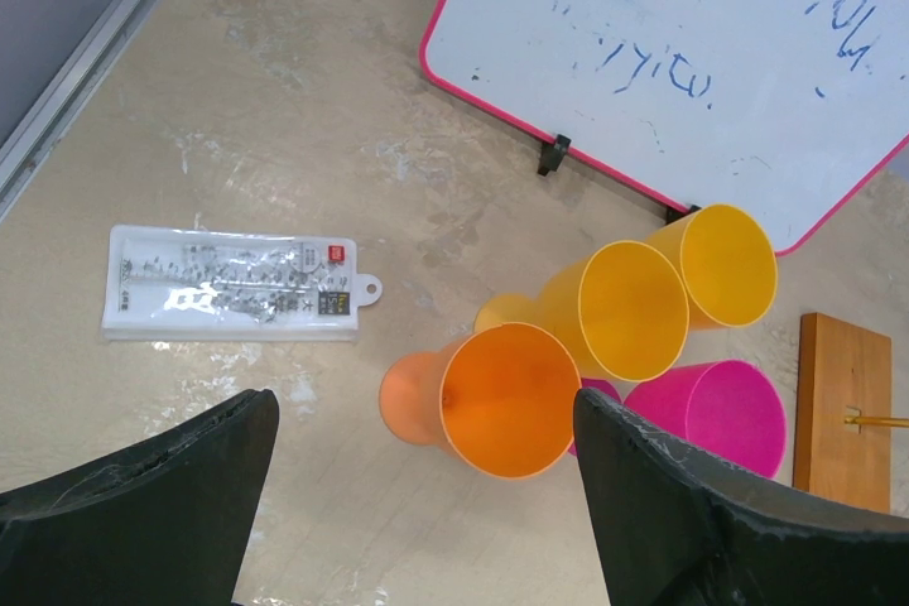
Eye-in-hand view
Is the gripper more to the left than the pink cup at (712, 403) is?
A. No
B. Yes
B.

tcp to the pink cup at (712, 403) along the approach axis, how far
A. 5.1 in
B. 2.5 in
A.

